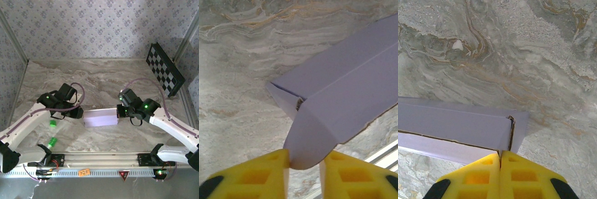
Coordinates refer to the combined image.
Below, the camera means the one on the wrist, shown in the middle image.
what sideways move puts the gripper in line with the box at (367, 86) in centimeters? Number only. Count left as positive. -3.3
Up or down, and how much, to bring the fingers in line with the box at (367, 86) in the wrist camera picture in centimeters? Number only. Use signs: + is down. -3.4
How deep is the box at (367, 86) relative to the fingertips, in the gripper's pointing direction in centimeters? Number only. 1.6
